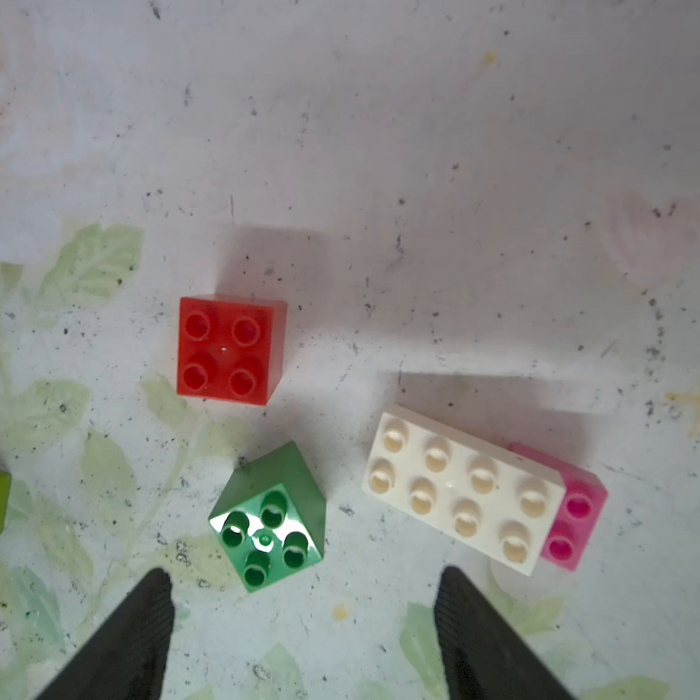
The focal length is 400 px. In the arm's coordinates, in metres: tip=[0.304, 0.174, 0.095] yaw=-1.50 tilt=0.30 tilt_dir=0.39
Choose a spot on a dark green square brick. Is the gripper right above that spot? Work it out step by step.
Dark green square brick: pixel (267, 521)
Going straight down, the gripper lands at: (325, 441)
Offset right in the image ≈ -0.018 m
Offset up in the image ≈ -0.014 m
Image right, in the arm's axes = (cos(yaw), sin(yaw)) = (cos(-1.50), sin(-1.50)) = (0.071, -0.997)
Image up, in the arm's axes = (-sin(yaw), cos(yaw)) = (0.997, 0.071)
Move = offset right · image right + offset up · image up = -0.018 · (0.071, -0.997) + (-0.014) · (0.997, 0.071) = (-0.015, 0.017) m
Goal = tip + move = (0.304, 0.174) + (-0.015, 0.017) = (0.289, 0.191) m
Distance to move = √((-0.015)² + 0.017²) = 0.023 m
Lined up (within 0.02 m)? 0.023 ≥ 0.02, so no
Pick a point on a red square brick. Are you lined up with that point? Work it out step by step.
Red square brick: pixel (230, 349)
Going straight down, the gripper lands at: (325, 441)
Offset right in the image ≈ -0.031 m
Offset up in the image ≈ 0.044 m
Image right, in the arm's axes = (cos(yaw), sin(yaw)) = (cos(-1.50), sin(-1.50)) = (0.071, -0.997)
Image up, in the arm's axes = (-sin(yaw), cos(yaw)) = (0.997, 0.071)
Move = offset right · image right + offset up · image up = -0.031 · (0.071, -0.997) + 0.044 · (0.997, 0.071) = (0.042, 0.034) m
Goal = tip + move = (0.304, 0.174) + (0.042, 0.034) = (0.346, 0.208) m
Distance to move = √(0.042² + 0.034²) = 0.054 m
Lined up (within 0.02 m)? 0.054 ≥ 0.02, so no
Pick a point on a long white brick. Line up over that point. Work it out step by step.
Long white brick: pixel (462, 486)
Going straight down, the gripper lands at: (325, 441)
Offset right in the image ≈ 0.051 m
Offset up in the image ≈ -0.002 m
Image right, in the arm's axes = (cos(yaw), sin(yaw)) = (cos(-1.50), sin(-1.50)) = (0.071, -0.997)
Image up, in the arm's axes = (-sin(yaw), cos(yaw)) = (0.997, 0.071)
Move = offset right · image right + offset up · image up = 0.051 · (0.071, -0.997) + (-0.002) · (0.997, 0.071) = (0.002, -0.051) m
Goal = tip + move = (0.304, 0.174) + (0.002, -0.051) = (0.306, 0.123) m
Distance to move = √(0.002² + (-0.051)²) = 0.051 m
Lined up to begin with (within 0.02 m)? 0.051 ≥ 0.02, so no
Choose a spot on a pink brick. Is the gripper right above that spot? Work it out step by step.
Pink brick: pixel (575, 515)
Going straight down, the gripper lands at: (325, 441)
Offset right in the image ≈ 0.091 m
Offset up in the image ≈ -0.009 m
Image right, in the arm's axes = (cos(yaw), sin(yaw)) = (cos(-1.50), sin(-1.50)) = (0.071, -0.997)
Image up, in the arm's axes = (-sin(yaw), cos(yaw)) = (0.997, 0.071)
Move = offset right · image right + offset up · image up = 0.091 · (0.071, -0.997) + (-0.009) · (0.997, 0.071) = (-0.003, -0.091) m
Goal = tip + move = (0.304, 0.174) + (-0.003, -0.091) = (0.301, 0.083) m
Distance to move = √((-0.003)² + (-0.091)²) = 0.091 m
Lined up (within 0.02 m)? 0.091 ≥ 0.02, so no
